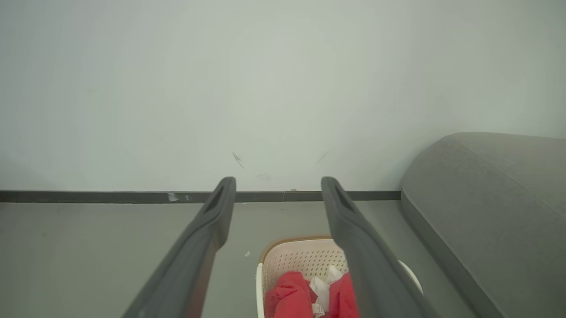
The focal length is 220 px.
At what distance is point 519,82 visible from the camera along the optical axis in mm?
580

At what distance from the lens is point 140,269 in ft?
1.544

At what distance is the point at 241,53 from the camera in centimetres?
44.9

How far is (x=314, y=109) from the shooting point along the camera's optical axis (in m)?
0.552

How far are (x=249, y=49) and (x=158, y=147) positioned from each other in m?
0.334

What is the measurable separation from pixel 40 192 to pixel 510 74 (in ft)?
4.384

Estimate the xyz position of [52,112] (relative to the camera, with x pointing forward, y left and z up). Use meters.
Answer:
(0.457, 0.508, 0.085)

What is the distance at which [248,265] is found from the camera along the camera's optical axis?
51.9 cm

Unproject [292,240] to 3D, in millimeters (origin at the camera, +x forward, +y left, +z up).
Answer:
(433, -22, -180)

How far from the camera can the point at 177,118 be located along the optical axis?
1.679ft

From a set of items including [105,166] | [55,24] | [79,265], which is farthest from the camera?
[105,166]

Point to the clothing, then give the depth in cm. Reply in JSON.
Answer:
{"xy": [289, 300], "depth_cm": 36.2}

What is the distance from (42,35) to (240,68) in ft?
1.212

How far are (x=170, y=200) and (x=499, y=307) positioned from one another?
0.829 metres

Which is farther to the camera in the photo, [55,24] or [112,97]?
[112,97]

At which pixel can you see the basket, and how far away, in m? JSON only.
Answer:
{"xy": [300, 260], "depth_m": 0.472}

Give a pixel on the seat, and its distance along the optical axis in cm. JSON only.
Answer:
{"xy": [486, 207], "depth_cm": 45.3}

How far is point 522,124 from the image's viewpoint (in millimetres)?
669

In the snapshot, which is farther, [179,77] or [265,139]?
[265,139]

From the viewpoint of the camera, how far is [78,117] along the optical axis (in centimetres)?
47.3
